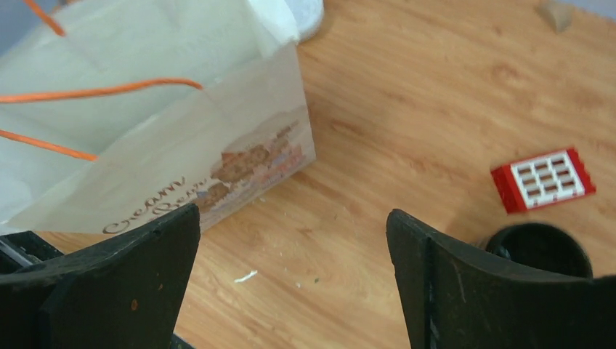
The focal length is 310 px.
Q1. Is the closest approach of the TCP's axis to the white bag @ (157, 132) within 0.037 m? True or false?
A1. false

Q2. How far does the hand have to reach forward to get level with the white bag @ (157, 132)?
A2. 0.063 m

